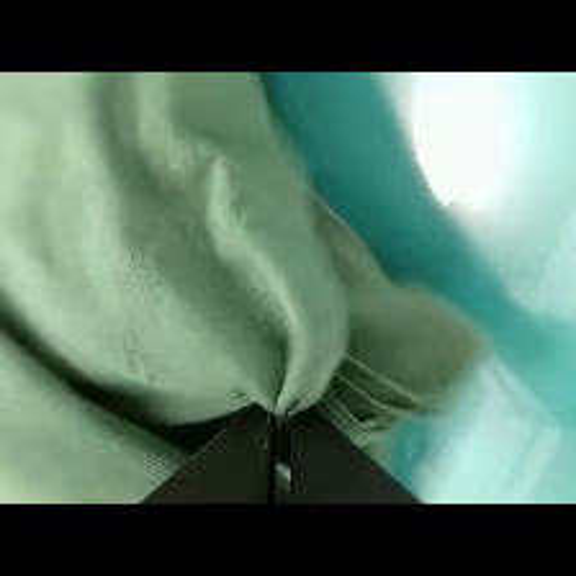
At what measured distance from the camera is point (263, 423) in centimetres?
14.2

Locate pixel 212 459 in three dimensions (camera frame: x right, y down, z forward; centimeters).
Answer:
(-0.8, 2.9, 12.3)

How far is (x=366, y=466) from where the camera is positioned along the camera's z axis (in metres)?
0.117

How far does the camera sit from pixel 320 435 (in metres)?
0.134

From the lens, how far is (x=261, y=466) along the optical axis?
0.121 metres

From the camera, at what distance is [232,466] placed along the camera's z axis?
119 millimetres

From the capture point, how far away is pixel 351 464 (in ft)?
0.390

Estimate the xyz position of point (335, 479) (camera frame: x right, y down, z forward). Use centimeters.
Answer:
(1.6, 3.0, 11.2)

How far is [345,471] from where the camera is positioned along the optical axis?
11.5cm

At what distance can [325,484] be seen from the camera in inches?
4.36

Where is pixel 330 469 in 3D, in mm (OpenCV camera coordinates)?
(16, 30, 117)

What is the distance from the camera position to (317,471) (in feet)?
0.382
